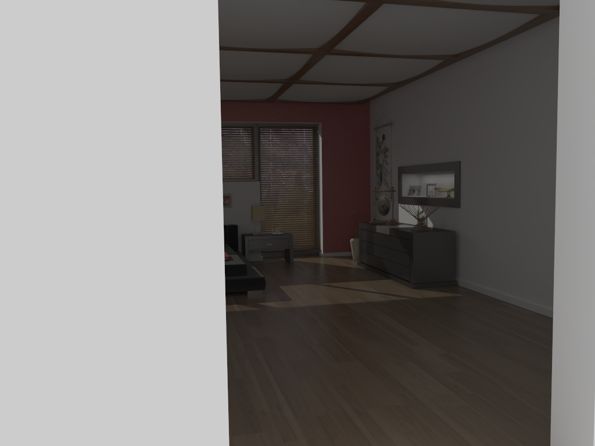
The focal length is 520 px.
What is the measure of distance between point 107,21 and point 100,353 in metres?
0.84

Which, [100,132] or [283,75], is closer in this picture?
[100,132]

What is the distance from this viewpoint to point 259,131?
8.01 metres

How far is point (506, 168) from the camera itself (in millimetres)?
4829

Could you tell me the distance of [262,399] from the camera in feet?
8.97

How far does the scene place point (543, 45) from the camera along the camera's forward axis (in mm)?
4304

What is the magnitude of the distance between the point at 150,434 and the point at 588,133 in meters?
1.63

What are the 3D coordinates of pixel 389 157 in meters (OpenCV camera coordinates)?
(1.32, -0.95, 7.44)

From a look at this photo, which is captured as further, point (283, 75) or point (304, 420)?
point (283, 75)

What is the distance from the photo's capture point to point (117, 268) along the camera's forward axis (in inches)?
52.3

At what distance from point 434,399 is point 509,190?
275 centimetres

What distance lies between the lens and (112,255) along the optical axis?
4.34 feet

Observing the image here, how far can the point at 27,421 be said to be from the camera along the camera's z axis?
4.27ft

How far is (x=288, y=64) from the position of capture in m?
5.20

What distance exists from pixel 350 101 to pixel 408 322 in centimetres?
442

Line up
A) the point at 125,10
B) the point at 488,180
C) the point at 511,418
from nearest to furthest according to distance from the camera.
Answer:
the point at 125,10 < the point at 511,418 < the point at 488,180

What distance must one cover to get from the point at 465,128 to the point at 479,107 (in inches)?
12.7

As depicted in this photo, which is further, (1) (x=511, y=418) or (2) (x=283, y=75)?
(2) (x=283, y=75)

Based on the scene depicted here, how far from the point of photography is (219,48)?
4600mm

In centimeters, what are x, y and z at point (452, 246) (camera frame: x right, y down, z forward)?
(170, 26, 565)

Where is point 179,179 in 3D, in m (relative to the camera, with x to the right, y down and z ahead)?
(-0.31, -0.11, 1.35)

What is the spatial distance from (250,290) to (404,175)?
294 centimetres

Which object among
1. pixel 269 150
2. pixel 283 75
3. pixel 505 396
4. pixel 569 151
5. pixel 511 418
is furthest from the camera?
pixel 269 150
